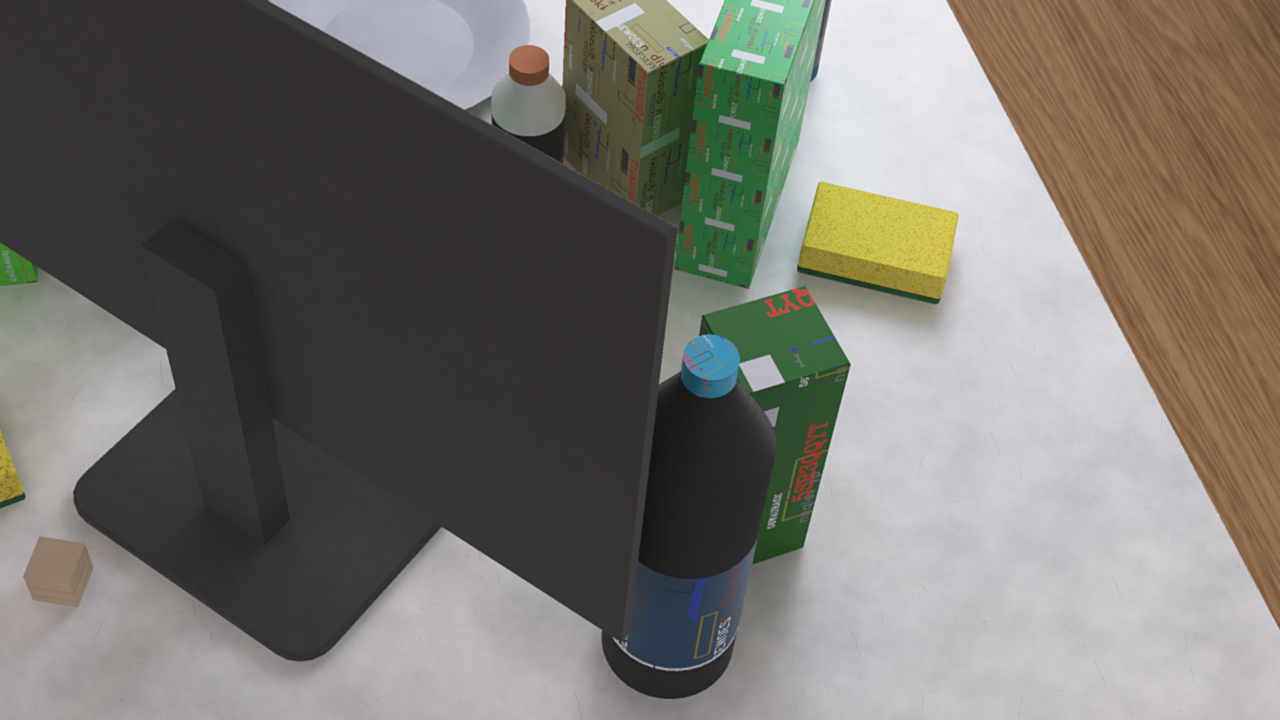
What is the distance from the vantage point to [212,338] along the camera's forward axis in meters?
1.042

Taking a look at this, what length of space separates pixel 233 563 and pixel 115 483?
4.18 inches

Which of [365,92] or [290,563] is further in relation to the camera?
[290,563]

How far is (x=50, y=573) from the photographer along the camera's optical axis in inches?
45.99

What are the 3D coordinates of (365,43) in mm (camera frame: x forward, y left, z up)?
(1515, 229, 264)

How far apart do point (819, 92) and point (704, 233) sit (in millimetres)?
236

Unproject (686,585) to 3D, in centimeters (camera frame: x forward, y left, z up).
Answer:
(105.8, -2.7, -13.2)

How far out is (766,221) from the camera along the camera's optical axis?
137.4 cm

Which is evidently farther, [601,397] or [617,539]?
[617,539]

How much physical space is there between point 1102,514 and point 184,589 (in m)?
0.635

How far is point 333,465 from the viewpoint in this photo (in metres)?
1.255

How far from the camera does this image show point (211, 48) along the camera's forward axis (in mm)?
883

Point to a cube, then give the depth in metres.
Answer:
[58, 571], 1.169 metres

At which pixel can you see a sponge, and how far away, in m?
(878, 242), 1.382 m

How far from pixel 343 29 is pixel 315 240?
0.618 meters

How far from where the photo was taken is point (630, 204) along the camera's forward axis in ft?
2.551

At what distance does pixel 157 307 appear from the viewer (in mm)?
1058

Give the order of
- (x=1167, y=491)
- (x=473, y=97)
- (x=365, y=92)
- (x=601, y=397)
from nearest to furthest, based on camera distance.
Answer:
1. (x=365, y=92)
2. (x=601, y=397)
3. (x=1167, y=491)
4. (x=473, y=97)

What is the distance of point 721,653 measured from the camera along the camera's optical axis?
1152mm
